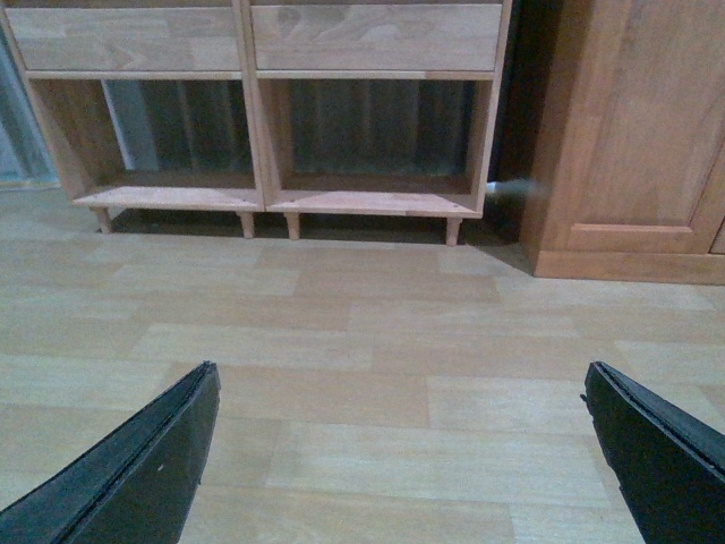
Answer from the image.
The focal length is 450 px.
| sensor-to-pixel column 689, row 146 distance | 99.5 cm |
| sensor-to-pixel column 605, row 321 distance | 97.2 cm |
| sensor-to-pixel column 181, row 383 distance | 9.0 cm |
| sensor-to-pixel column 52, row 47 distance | 110.6 cm |
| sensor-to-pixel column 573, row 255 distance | 114.8 cm |
